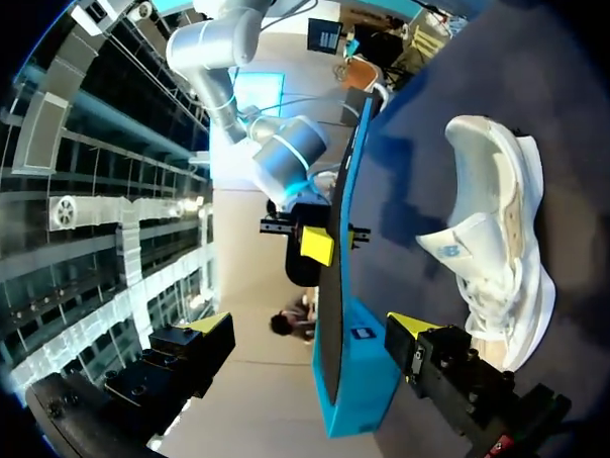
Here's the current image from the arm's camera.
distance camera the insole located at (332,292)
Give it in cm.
The insole located at (332,292) has a depth from the camera of 14.6 centimetres.
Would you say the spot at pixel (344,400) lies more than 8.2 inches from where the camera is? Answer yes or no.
Yes
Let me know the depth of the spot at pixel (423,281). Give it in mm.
From where the picture was taken, the spot at pixel (423,281) is about 362 millimetres away.
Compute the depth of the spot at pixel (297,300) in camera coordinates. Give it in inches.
From where the picture was taken, the spot at pixel (297,300) is about 84.6 inches away.
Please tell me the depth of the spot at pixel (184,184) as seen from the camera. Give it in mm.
The z-distance from the camera to the spot at pixel (184,184) is 5743 millimetres.
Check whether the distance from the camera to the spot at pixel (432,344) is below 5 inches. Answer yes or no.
Yes
